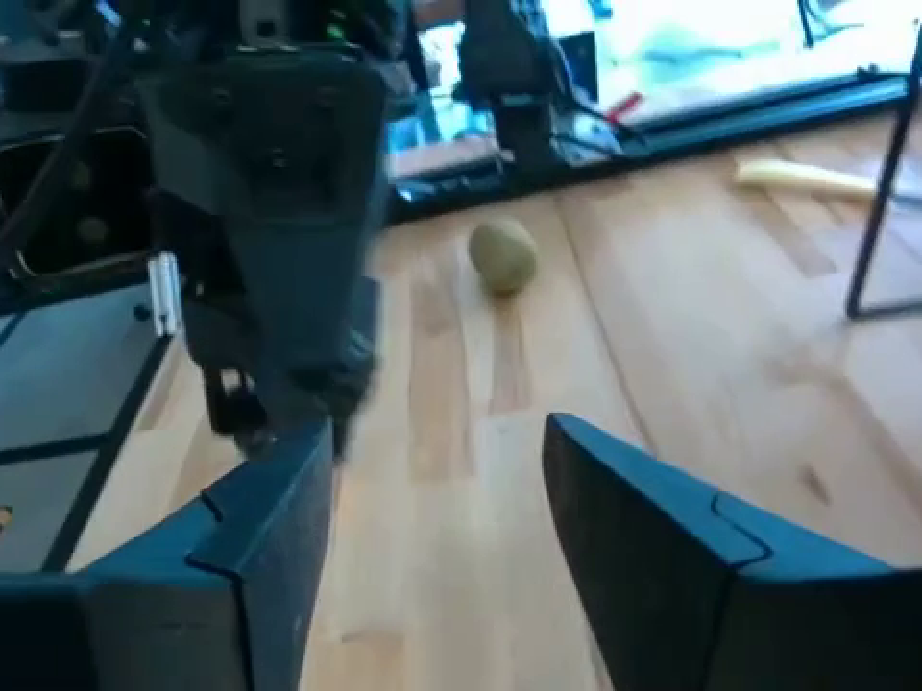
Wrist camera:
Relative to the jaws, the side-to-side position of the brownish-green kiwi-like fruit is 8 centimetres to the right.
